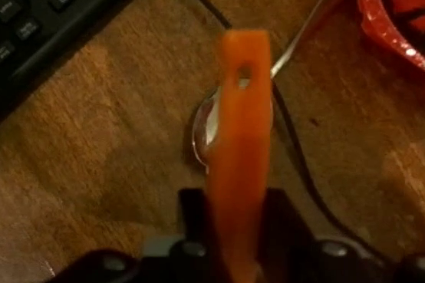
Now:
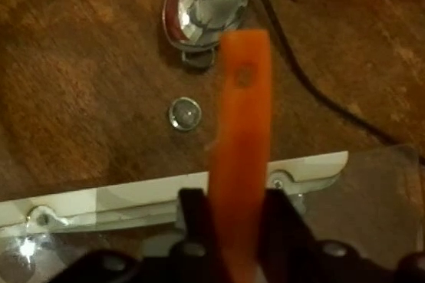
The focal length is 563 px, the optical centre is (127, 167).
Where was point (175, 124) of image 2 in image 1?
hidden
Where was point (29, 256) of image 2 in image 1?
out of view
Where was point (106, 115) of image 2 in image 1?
[128, 217]
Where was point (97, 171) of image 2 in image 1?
hidden
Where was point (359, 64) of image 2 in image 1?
[371, 190]
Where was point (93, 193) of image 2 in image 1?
out of view
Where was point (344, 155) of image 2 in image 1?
out of view
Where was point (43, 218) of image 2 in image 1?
out of view
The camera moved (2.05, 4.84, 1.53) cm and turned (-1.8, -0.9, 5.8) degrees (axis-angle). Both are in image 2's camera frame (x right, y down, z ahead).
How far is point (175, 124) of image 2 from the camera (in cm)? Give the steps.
In image 1: hidden, so can't triangulate
Depth ~ 31.8 cm
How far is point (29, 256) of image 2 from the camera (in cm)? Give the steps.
In image 1: out of view, so can't triangulate
Depth ~ 29.2 cm
